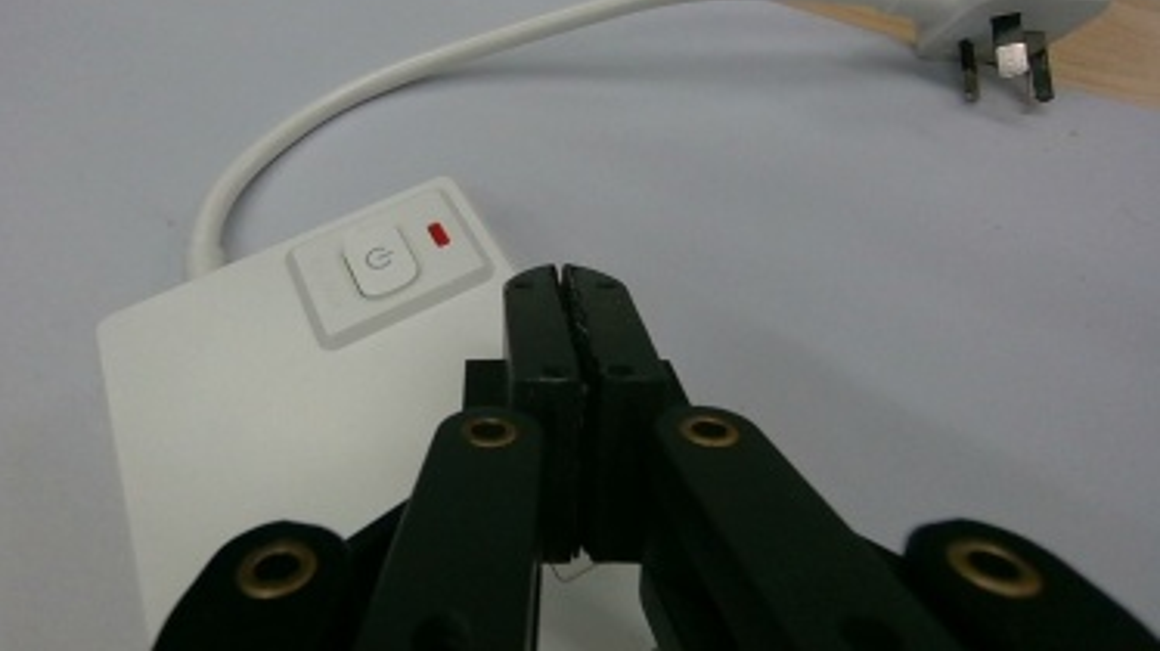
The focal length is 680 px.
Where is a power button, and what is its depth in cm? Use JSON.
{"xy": [376, 271], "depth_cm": 14.1}
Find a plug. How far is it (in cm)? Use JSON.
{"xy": [1009, 1], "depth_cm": 17.6}
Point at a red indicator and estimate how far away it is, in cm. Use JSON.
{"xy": [438, 234], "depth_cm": 14.6}
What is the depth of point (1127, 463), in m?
0.134
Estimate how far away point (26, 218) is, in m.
0.194
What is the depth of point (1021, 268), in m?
0.161
